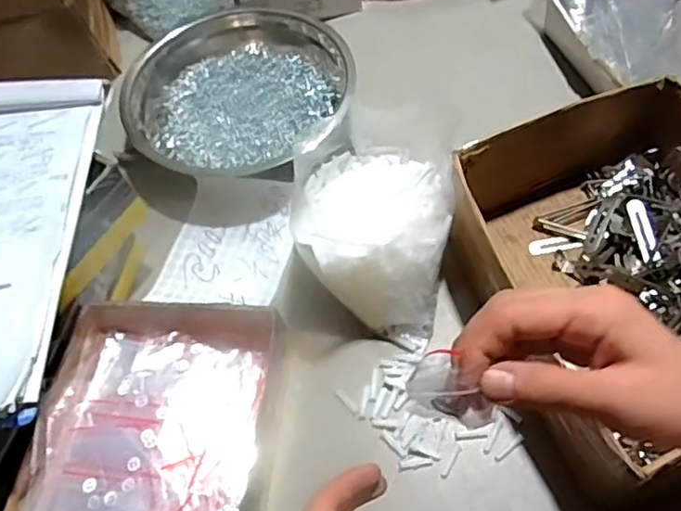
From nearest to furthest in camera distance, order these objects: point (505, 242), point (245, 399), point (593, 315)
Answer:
point (593, 315)
point (245, 399)
point (505, 242)

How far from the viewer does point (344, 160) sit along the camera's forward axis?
2.011 feet

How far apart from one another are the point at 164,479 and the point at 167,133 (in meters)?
0.389

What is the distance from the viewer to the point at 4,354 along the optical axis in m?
0.465

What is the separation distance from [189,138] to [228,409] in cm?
32.4

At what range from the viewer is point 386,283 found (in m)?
0.554

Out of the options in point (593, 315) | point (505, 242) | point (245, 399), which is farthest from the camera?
point (505, 242)

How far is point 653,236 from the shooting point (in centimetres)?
56.9

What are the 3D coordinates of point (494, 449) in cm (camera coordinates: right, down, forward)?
(13.7, 17.0, 53.6)

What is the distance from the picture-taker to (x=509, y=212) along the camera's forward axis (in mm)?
647

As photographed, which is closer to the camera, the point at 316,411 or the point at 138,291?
the point at 316,411

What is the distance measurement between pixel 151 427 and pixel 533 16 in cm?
66.6

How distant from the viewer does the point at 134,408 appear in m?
0.555

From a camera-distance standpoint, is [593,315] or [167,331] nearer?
[593,315]

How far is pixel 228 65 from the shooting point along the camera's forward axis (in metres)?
0.785

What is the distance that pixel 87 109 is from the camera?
580mm

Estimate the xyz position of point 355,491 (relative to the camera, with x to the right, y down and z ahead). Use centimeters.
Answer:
(1.3, 16.1, 43.0)

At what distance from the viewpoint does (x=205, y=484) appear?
1.702 feet

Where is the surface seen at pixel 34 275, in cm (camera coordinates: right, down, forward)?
(-22.0, 1.4, 49.6)

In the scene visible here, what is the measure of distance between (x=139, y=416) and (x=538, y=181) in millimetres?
437

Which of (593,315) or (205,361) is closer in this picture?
(593,315)

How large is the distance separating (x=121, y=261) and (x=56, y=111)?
0.151 m

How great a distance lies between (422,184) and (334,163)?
3.61 inches
